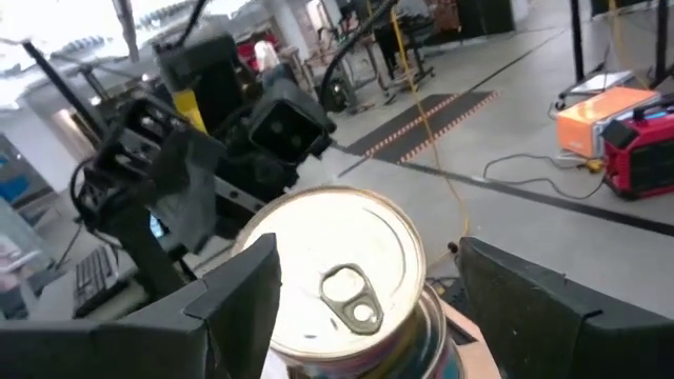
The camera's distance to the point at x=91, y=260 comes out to 1.18 metres.
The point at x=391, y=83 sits 5.06 metres from the camera.
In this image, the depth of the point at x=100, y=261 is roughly 1.13 metres.
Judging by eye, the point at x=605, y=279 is 1.43 metres from the camera.
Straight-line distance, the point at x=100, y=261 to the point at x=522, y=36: 5.63 metres.
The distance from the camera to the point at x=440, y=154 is 2.91 metres.
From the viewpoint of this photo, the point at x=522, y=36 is 4.86 metres away.
